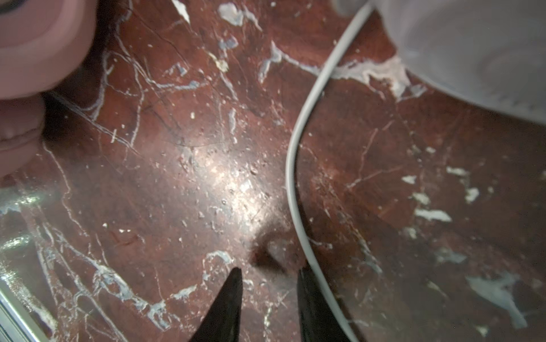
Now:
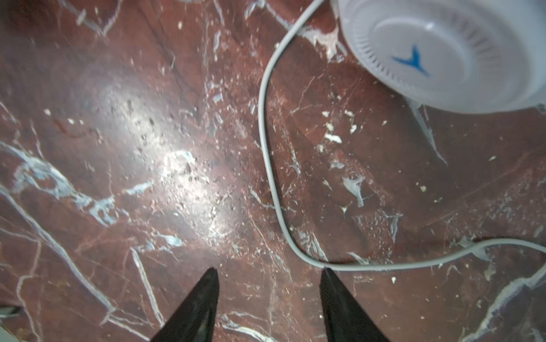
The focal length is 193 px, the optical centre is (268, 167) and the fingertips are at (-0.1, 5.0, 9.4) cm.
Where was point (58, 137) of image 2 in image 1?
[115, 246]
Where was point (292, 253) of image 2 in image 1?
out of view
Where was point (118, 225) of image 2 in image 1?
[172, 330]
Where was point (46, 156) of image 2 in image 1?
[109, 263]
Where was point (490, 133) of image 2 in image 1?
out of view
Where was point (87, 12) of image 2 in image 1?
[117, 129]
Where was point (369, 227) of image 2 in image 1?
out of view
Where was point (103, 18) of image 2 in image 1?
[129, 131]
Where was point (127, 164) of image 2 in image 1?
[170, 268]
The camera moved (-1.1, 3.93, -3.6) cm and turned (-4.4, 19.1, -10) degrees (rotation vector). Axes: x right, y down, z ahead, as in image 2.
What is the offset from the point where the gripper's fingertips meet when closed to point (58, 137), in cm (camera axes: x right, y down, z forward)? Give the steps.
Match in image 1: (115, 246)
Lens distortion: small
Without the rotation = (115, 246) rotated by (4.4, -19.1, 10) degrees = (-45, 215)
Parallax in x = -45 − 58 = -103 px
Pixels from centre = -45 − 268 = -313 px
Depth = (focal length × move right − pixels from centre × move ahead) ÷ parallax = (193 × (-1.1) − (-313) × (-3.6)) ÷ (-103) = (-212.3 − 1126.8) ÷ (-103) = -1339.1 ÷ (-103) = 13.0 cm
Right of the camera = (x − centre x) × depth ÷ focal length = (58 − 268) × 13.0 ÷ 193 = -14.1 cm
Down from the camera = (y − centre y) × depth ÷ focal length = (137 − 167) × 13.0 ÷ 193 = -2.0 cm
From the fingertips = (right, down, depth) − fingertips = (-14.1, -2.0, 13.0) − (-0.1, 5.0, 9.4) = (-14.0, -7.0, 3.6) cm
Between the fingers? no
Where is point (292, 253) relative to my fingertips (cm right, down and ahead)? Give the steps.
Match in image 1: out of view, so can't triangulate
Depth by eye ≈ 15.2 cm
Right of the camera ≈ 1.9 cm
Down from the camera ≈ 6.4 cm
From the fingertips = (right, down, depth) − fingertips = (1.9, 6.4, 15.2) − (-0.1, 5.0, 9.4) = (2.0, 1.4, 5.8) cm
Between the fingers? no
